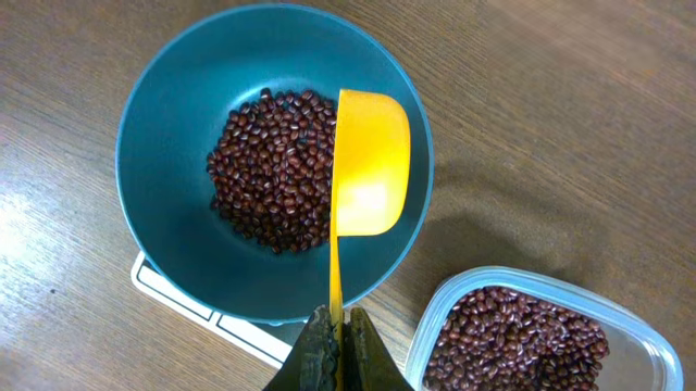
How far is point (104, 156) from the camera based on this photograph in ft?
0.953

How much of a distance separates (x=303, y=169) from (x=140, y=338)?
0.206m

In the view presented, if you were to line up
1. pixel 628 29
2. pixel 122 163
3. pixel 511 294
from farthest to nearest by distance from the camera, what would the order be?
1. pixel 628 29
2. pixel 511 294
3. pixel 122 163

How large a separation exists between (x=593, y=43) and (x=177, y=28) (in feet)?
1.107

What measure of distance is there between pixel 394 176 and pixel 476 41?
0.708 ft

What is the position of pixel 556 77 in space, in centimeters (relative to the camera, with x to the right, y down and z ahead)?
(17.0, -9.4, 28.2)

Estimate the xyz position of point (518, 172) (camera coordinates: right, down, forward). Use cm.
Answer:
(14.0, -1.8, 28.4)

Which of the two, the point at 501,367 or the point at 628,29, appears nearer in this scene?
the point at 501,367

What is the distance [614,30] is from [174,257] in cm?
36.5

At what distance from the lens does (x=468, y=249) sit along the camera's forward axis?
0.286 metres

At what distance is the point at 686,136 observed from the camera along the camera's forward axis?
0.282m

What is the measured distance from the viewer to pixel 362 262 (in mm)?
210

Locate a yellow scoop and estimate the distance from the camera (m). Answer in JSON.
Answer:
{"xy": [373, 163], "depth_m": 0.122}

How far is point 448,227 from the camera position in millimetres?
286

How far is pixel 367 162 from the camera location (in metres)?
0.121

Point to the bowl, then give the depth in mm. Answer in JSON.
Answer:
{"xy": [174, 129], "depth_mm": 217}

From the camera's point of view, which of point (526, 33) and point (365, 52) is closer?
point (365, 52)

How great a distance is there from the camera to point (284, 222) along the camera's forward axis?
241 millimetres

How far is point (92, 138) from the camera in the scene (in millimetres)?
291
